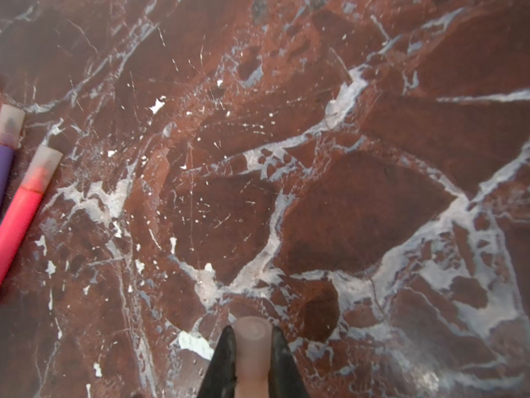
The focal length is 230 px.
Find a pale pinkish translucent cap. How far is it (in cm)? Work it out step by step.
Position in the image: (11, 115)
Opposite edges: (4, 145), (14, 107)
Span in the image = √((14 − 4)² + (145 − 107)²) = 39 px
Real span ≈ 3.5 cm
Depth = focal length × real span ÷ span in the image = 230 × 3.5 ÷ 39 = 20.6 cm
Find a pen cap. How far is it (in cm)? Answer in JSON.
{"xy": [45, 159], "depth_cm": 18.4}
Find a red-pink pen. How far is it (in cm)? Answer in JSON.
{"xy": [11, 231], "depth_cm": 18.1}
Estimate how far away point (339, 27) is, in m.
0.144
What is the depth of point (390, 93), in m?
0.128
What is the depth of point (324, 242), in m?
0.124
